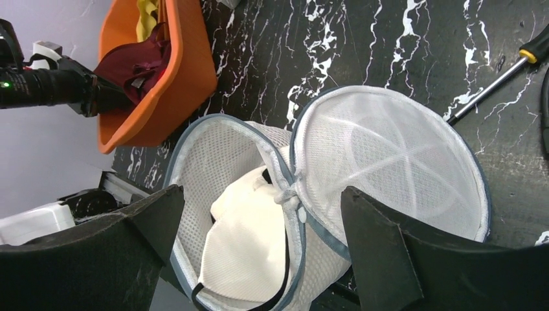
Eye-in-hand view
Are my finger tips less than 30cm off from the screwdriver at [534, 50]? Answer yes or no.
Yes
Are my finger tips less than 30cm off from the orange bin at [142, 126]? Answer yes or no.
No
